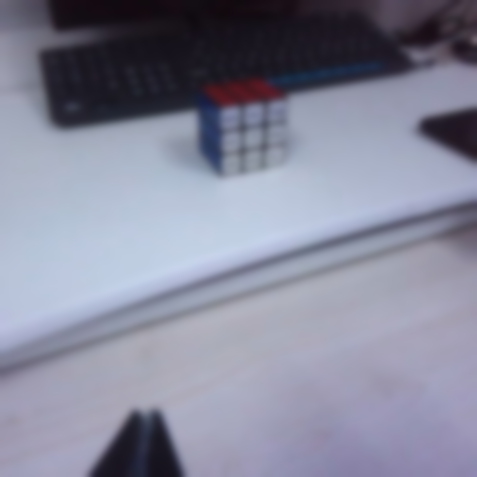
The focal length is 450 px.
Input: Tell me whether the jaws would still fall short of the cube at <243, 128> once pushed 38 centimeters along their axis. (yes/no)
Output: No.
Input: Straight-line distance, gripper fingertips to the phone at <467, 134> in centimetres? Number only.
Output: 40.0
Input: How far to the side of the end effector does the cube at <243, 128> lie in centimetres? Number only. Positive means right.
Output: 4.7
